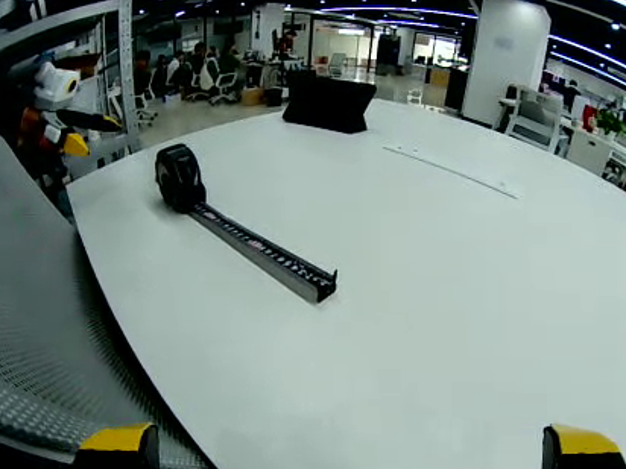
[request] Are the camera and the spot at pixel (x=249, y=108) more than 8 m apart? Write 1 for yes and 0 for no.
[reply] 0
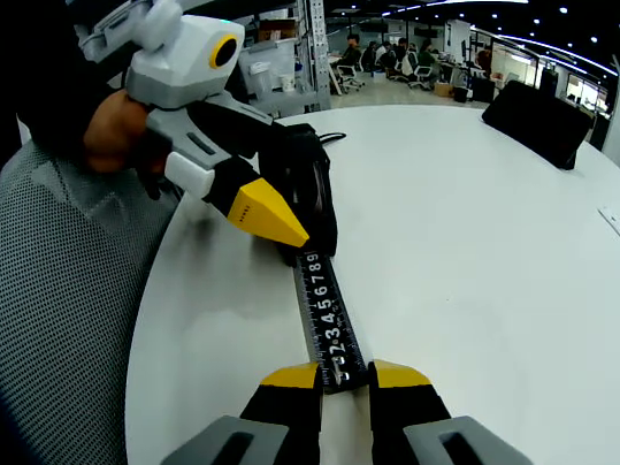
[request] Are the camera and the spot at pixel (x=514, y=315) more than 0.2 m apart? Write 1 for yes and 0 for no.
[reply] 0
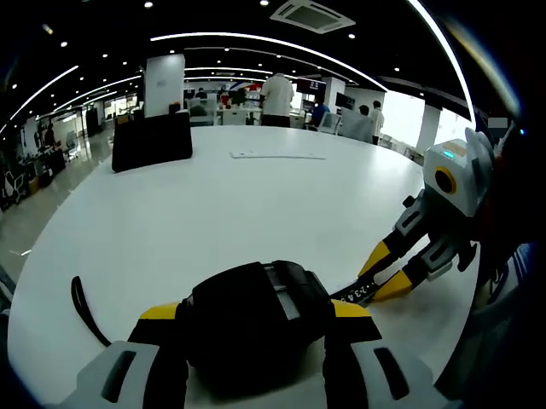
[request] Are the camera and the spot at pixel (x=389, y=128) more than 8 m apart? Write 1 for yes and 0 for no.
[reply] 0
